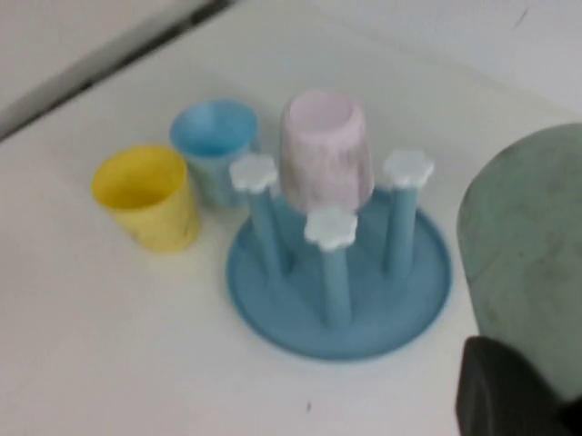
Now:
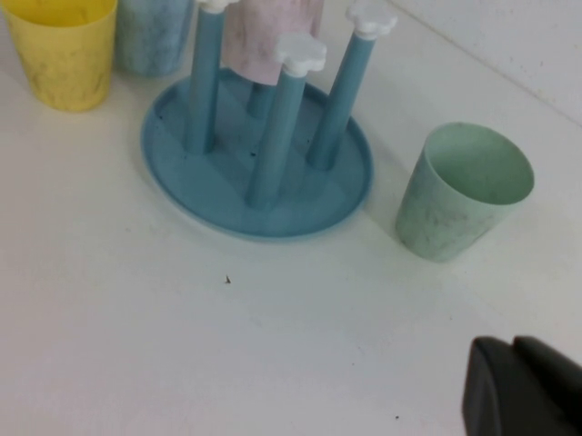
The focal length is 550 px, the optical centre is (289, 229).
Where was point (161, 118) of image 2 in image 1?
[243, 247]
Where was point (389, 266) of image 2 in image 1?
hidden
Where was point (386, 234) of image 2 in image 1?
hidden
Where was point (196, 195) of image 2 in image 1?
[277, 325]
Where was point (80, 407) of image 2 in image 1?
out of view
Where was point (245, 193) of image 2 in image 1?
[322, 316]
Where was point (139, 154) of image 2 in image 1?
[227, 288]
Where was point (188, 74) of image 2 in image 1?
hidden
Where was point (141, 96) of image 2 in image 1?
[226, 226]
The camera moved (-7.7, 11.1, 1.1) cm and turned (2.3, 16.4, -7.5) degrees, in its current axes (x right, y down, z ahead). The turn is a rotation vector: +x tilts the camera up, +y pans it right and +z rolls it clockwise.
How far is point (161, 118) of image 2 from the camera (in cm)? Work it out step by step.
In image 1: (243, 247)
Lens distortion: small
With the camera's turn undone = (243, 247) rotated by (-2.3, -16.4, 7.5) degrees = (72, 254)
Disparity in y = 254 - 118 = 136 px
Pixels from centre = 254 - 229 = 25 px
Depth = (focal length * move down - pixels from centre * move ahead) / disparity = (550 * 11.1 - 25 * 1.1) / 136 = (6105 - 27.5) / 136 = 6077.5 / 136 = 44.7 cm
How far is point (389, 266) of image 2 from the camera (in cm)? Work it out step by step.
In image 1: hidden, so can't triangulate
Depth ≈ 41.9 cm
